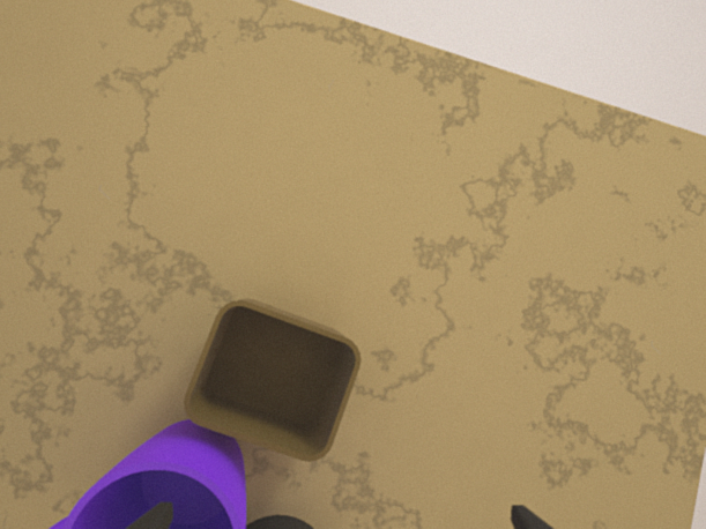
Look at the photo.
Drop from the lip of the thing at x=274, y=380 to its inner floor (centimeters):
5
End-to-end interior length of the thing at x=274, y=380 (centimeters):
7
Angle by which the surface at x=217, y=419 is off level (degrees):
89
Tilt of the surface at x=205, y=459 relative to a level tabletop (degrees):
88
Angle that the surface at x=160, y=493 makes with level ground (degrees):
0
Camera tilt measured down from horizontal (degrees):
81
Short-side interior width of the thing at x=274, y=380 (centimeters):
6
